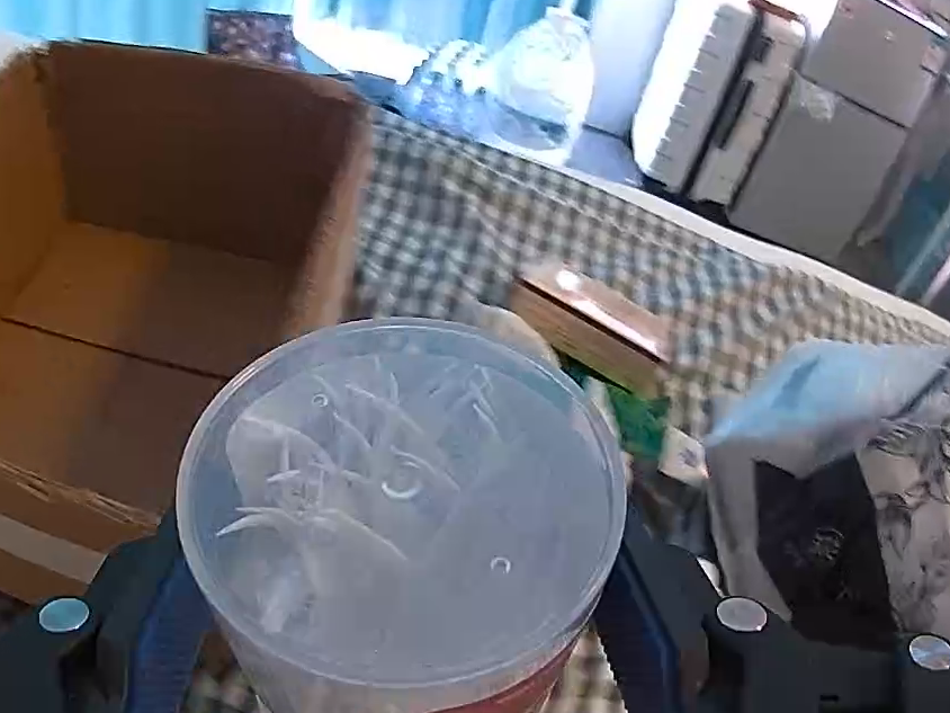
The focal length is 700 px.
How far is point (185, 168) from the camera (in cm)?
42.6
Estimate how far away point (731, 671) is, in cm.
6.8
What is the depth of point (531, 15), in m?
2.059
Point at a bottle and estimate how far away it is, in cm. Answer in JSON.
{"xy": [541, 79], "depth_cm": 160.5}
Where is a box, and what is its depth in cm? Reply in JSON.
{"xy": [5, 348], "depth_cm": 38.8}
